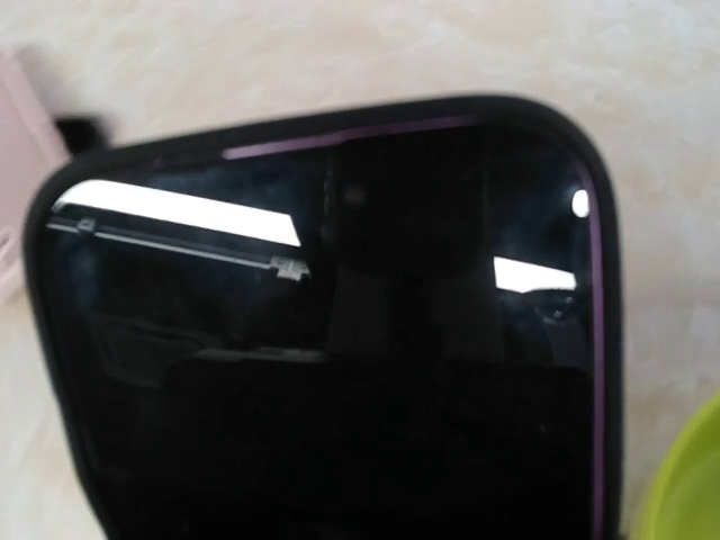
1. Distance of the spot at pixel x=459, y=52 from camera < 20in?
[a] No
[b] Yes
[b] Yes
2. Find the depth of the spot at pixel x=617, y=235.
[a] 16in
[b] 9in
[b] 9in
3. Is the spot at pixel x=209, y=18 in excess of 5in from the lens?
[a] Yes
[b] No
[a] Yes
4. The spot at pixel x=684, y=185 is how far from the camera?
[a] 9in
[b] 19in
[a] 9in
